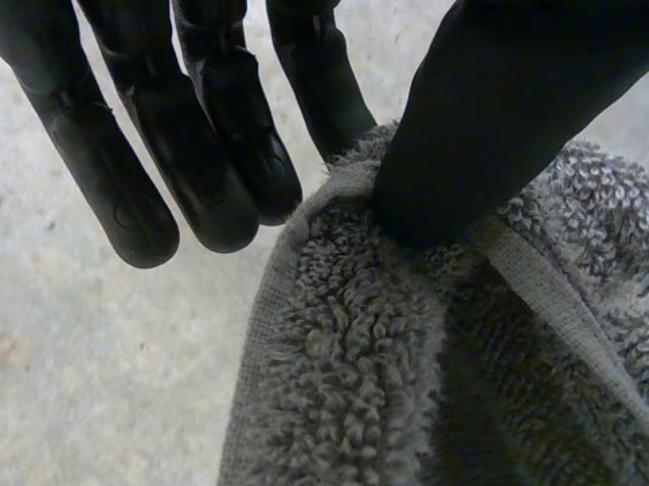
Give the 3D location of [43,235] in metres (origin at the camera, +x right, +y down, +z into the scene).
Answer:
(-0.318, -0.009, 0.574)

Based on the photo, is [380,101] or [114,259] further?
[380,101]

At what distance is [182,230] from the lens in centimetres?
62.8

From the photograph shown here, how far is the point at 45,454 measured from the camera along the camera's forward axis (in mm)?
542

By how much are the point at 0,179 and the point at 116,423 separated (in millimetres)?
305

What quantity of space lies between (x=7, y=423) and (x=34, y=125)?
1.100 feet

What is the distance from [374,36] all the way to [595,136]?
0.400 metres

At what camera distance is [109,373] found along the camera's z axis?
0.576m

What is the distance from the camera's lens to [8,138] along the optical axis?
1.892 ft

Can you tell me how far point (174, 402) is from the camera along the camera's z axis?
23.45 inches

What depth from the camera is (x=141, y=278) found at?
0.605m

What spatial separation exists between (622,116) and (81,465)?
3.105 feet

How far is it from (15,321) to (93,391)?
115 millimetres

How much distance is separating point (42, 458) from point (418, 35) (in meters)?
0.738

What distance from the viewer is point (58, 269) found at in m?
0.574

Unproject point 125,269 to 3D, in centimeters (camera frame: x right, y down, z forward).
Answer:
(-23.2, 3.1, 60.0)

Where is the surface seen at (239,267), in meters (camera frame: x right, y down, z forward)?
(-0.105, 0.031, 0.646)

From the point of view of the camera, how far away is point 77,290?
22.76 inches

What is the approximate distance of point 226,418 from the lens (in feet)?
2.012

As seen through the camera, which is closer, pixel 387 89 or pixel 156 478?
pixel 156 478
